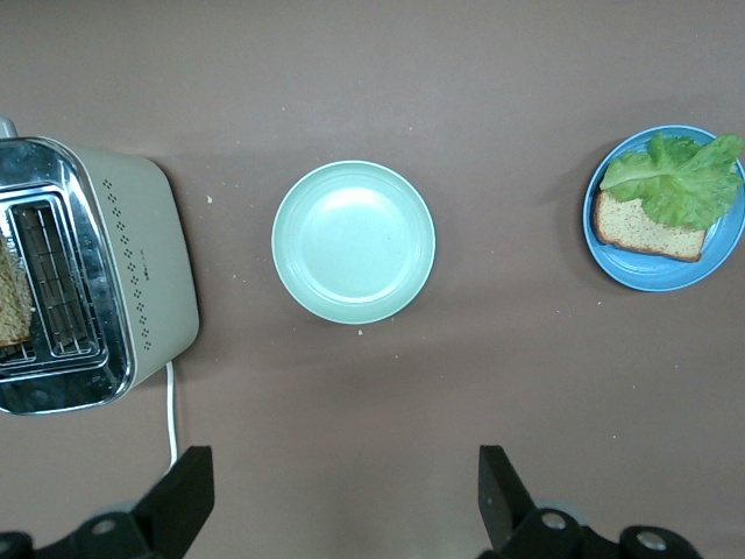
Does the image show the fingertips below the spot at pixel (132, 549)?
no

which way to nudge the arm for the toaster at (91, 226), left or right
left

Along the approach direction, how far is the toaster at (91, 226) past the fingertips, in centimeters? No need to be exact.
roughly 23 cm

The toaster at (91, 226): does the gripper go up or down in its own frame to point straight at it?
up

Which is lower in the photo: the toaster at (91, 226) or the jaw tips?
the jaw tips

